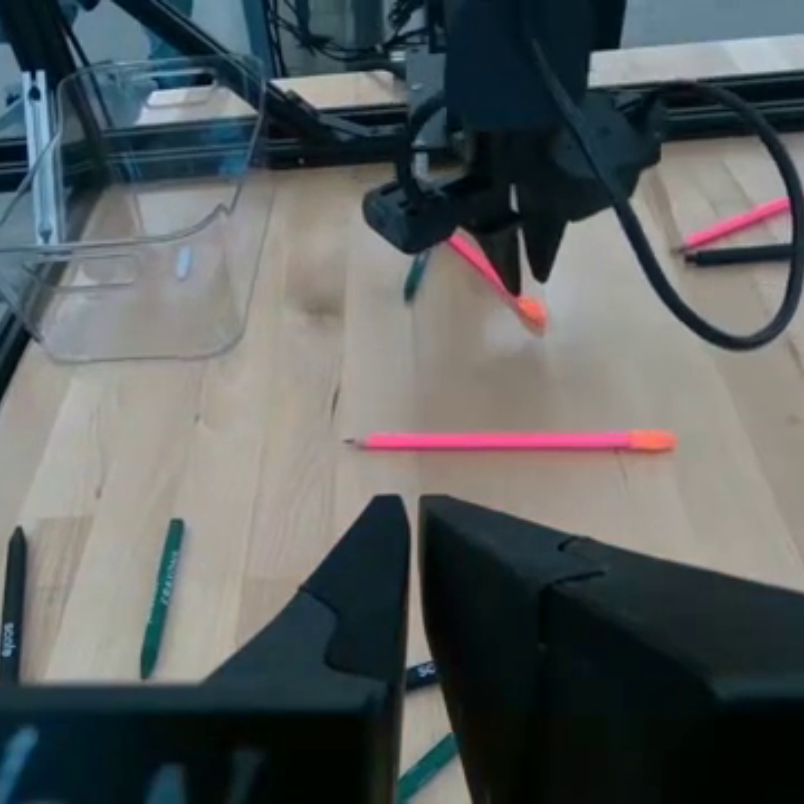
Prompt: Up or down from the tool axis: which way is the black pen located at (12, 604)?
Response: Down

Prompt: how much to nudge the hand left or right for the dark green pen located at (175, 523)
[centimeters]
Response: 11.2 cm left

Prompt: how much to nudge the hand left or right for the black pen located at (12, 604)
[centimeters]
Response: 19.2 cm left

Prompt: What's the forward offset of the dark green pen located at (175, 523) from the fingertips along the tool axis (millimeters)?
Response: Approximately 264 mm

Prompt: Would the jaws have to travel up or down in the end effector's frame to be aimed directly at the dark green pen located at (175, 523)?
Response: Down

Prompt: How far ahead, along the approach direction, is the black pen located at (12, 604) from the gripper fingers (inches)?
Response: Approximately 8.8 in

